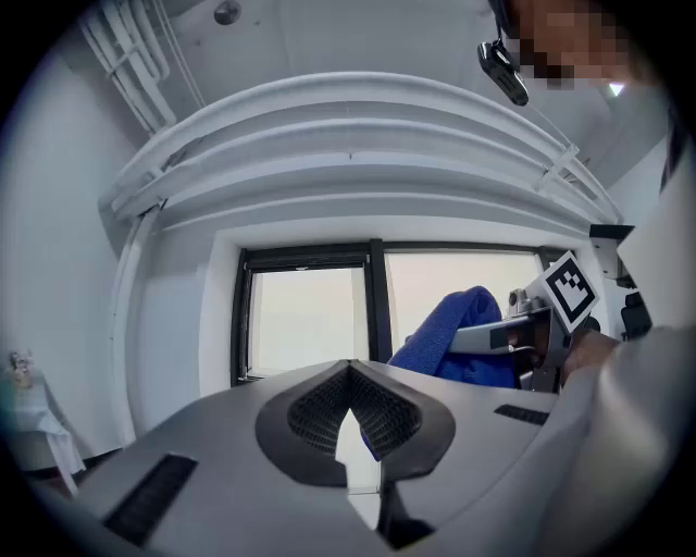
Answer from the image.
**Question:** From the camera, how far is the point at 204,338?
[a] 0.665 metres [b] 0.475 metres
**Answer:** a

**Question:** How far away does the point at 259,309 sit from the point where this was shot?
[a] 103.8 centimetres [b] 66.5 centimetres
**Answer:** a

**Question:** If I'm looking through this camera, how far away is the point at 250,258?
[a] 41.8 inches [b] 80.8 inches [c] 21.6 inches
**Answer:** a

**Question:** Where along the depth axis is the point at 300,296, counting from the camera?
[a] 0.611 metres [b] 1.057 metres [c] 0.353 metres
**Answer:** b

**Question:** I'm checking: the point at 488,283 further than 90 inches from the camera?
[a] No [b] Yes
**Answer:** a

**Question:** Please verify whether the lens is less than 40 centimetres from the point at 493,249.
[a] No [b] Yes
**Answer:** a

